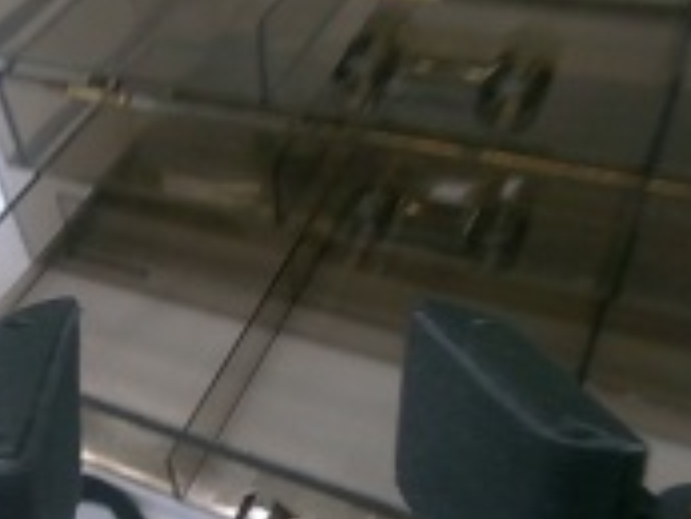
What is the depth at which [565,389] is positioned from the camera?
8.5 cm

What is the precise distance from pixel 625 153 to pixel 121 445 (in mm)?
109

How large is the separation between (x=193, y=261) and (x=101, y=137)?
48 millimetres

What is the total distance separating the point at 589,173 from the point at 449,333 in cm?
8.2

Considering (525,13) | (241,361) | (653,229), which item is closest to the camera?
(525,13)

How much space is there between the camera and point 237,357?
0.694 ft

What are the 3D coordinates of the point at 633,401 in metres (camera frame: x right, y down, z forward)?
(0.063, 0.033, 0.214)

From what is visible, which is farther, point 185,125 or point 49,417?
point 185,125

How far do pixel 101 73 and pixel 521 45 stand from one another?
0.09 meters

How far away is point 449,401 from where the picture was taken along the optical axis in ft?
0.30

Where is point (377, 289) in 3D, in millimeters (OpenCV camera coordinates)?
(7, 8, 235)

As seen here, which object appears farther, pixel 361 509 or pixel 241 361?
pixel 241 361

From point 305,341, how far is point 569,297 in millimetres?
62

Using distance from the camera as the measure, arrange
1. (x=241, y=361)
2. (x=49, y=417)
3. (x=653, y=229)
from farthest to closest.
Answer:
(x=241, y=361) → (x=653, y=229) → (x=49, y=417)

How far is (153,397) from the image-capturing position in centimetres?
21.0

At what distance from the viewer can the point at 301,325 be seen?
228mm

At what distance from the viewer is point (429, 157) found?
0.564 ft

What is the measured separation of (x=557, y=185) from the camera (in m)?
0.17

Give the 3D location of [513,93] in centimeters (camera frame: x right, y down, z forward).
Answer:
(2.6, -2.7, 15.4)

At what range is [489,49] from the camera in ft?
0.51

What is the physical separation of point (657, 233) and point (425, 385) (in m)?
0.09

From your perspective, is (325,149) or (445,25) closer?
(445,25)

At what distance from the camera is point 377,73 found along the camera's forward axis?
0.520ft
